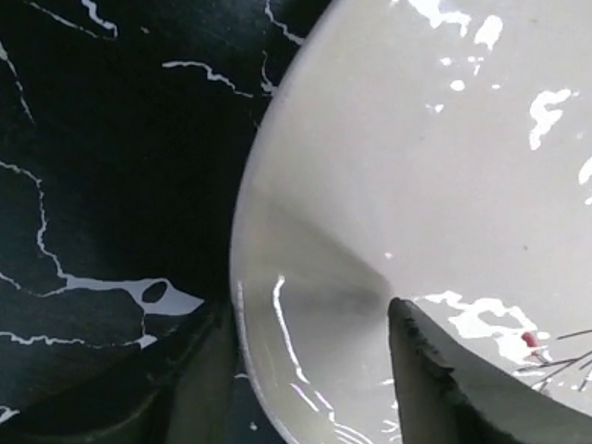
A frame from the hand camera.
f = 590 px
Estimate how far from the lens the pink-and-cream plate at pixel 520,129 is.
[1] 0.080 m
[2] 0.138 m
2

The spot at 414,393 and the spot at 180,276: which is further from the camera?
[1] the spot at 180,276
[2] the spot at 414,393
1

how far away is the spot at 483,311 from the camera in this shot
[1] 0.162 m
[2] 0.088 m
1

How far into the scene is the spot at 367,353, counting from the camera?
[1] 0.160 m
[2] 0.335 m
1

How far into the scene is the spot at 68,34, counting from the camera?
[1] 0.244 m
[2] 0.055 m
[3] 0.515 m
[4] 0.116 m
4

